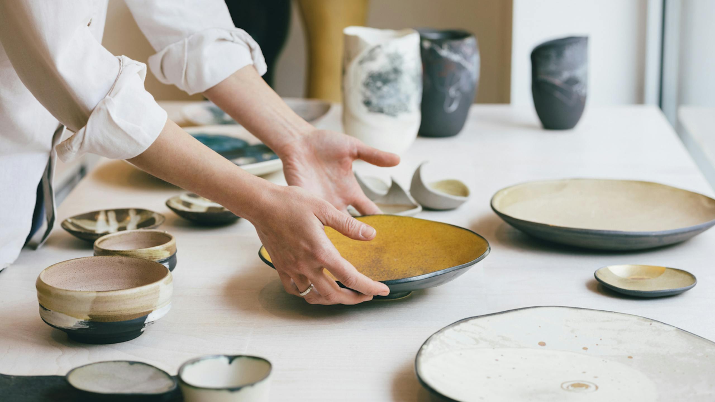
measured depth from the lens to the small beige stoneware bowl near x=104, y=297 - 87.5 centimetres
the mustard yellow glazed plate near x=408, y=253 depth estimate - 108.9 centimetres
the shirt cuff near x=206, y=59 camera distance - 121.3 centimetres
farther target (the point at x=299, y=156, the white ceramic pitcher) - the white ceramic pitcher
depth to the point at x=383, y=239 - 111.8 centimetres
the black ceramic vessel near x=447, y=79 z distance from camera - 163.0 centimetres
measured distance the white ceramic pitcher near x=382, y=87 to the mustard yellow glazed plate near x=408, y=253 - 46.8 centimetres
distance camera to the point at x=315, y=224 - 94.7 centimetres
